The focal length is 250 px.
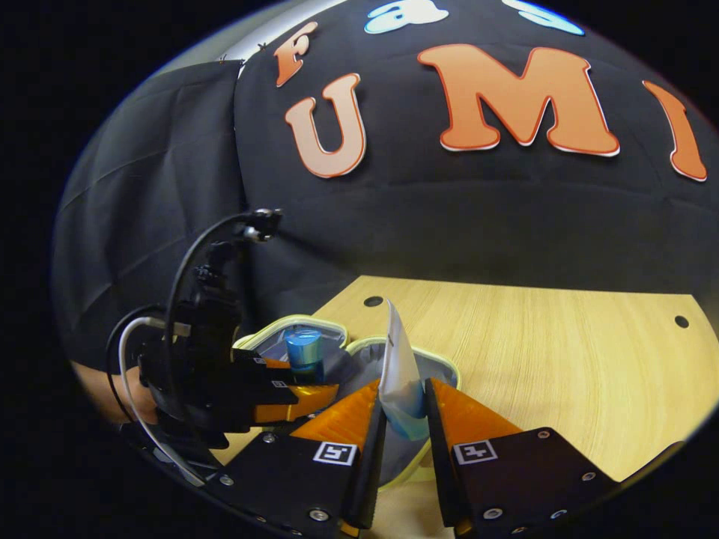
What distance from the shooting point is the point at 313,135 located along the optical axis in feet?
1.90

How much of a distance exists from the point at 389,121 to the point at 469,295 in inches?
20.93

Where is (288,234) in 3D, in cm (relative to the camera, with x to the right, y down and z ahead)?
(-26.1, -14.3, 84.4)

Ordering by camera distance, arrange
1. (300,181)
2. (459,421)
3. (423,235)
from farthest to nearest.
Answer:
(300,181) > (423,235) > (459,421)

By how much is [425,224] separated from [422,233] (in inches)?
1.28

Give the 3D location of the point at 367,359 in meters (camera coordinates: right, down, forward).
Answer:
(0.010, 0.195, 0.430)

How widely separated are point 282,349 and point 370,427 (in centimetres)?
46.6

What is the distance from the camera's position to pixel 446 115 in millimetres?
371

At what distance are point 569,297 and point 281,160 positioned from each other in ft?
3.15

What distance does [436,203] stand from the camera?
1.661 feet

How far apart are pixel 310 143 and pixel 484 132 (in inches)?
18.41

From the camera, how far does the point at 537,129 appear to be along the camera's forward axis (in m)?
0.28

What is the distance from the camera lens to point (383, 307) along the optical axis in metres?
0.64

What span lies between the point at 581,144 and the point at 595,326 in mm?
439

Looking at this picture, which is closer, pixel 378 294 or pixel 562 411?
pixel 562 411

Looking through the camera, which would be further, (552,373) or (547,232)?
(547,232)

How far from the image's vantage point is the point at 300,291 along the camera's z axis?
36.88 inches

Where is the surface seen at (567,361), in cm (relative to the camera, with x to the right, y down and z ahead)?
(37.2, 19.6, 28.5)

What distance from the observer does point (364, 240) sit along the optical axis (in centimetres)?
69.2

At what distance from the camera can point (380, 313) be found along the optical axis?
61.8 centimetres

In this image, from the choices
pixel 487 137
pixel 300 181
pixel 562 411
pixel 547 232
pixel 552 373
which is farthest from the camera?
pixel 300 181

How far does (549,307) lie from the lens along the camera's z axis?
430mm

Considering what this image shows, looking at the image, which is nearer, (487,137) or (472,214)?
(487,137)
